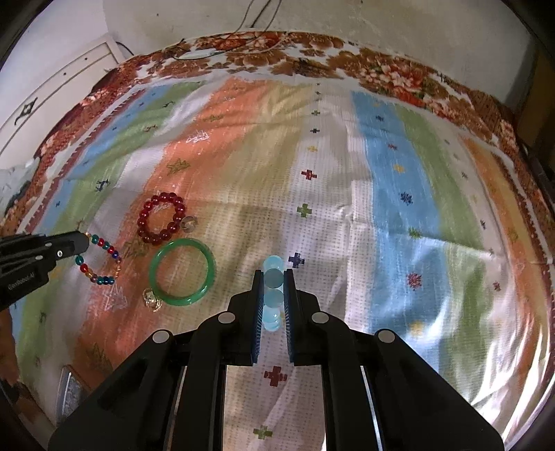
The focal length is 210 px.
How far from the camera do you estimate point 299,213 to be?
0.771ft

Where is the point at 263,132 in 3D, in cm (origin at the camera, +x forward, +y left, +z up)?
(32.3, 2.3, 15.4)

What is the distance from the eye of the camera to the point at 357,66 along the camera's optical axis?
504mm

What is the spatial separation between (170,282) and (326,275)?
0.519 feet

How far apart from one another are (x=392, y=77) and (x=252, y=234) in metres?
0.686

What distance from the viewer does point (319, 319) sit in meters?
0.073

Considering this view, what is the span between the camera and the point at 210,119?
1.140ft

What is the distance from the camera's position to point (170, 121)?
0.354m

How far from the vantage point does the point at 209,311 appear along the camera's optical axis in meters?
0.182

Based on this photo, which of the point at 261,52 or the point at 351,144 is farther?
the point at 261,52

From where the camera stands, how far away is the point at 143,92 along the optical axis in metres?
0.462

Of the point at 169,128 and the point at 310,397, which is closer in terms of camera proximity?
the point at 310,397

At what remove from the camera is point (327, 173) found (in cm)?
26.6

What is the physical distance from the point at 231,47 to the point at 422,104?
689 millimetres

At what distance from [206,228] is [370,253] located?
0.181 metres

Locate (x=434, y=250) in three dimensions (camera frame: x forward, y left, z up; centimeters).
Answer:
(21.6, -20.0, -3.0)

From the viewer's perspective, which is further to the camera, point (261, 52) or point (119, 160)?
point (261, 52)
